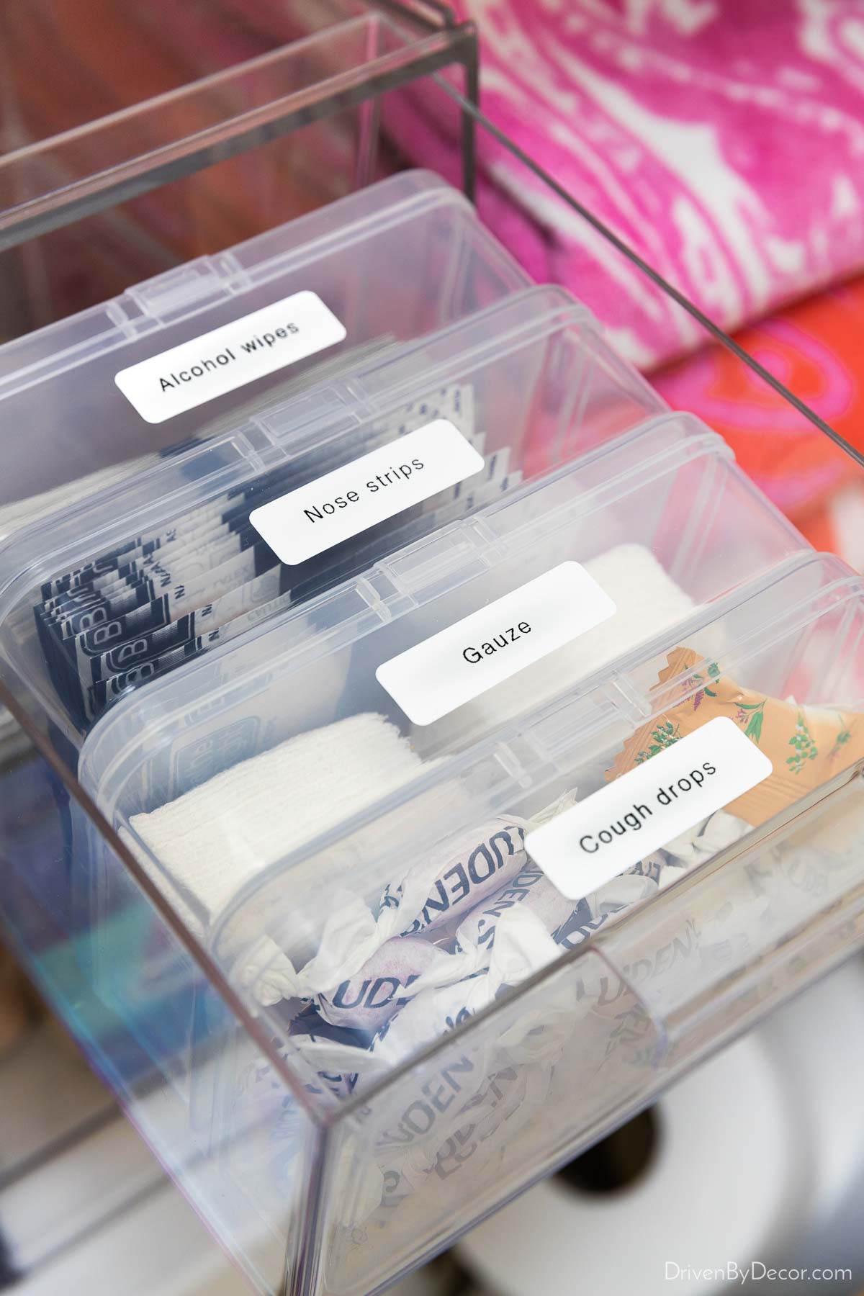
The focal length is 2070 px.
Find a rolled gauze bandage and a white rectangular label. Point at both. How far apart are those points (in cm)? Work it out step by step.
Rolled gauze bandage: at (266, 819), depth ~ 35.7 cm
White rectangular label: at (646, 806), depth ~ 35.5 cm
Difference across the image ~ 6.6 cm
Depth difference = 35.7 - 35.5 = 0.2 cm
Distance = sqrt(difference across the image**2 + depth difference**2) = sqrt(6.6**2 + 0.2**2) = 6.6 cm
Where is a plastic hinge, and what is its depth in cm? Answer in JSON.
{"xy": [180, 291], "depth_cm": 41.7}
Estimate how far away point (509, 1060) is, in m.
0.34
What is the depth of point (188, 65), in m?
0.49
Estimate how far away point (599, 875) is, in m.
0.35
